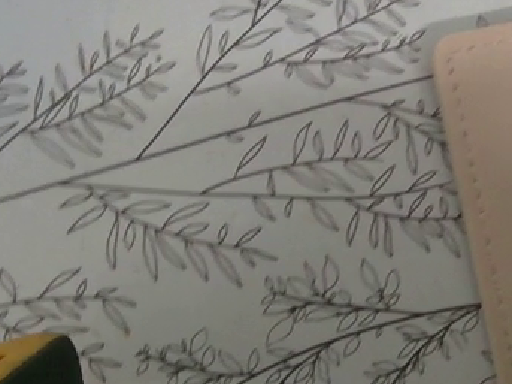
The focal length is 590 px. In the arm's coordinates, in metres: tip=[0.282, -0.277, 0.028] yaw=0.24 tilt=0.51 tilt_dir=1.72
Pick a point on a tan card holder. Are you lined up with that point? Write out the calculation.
Tan card holder: pixel (487, 66)
Spot straight below the gripper: (333, 328)
Gap right in the image ~ 0.031 m
Gap up in the image ~ 0.050 m
Image right, in the arm's axes = (cos(yaw), sin(yaw)) = (cos(0.24), sin(0.24)) = (0.971, 0.238)
Image up, in the arm's axes = (-sin(yaw), cos(yaw)) = (-0.238, 0.971)
Move = gap right * image right + gap up * image up = 0.031 * (0.971, 0.238) + 0.050 * (-0.238, 0.971) = (0.018, 0.056) m
Goal = tip + move = (0.282, -0.277) + (0.018, 0.056) = (0.300, -0.221) m
Distance to move = sqrt(0.018**2 + 0.056**2) = 0.059 m
Lined up (within 0.02 m)? 0.059 >= 0.02, so no
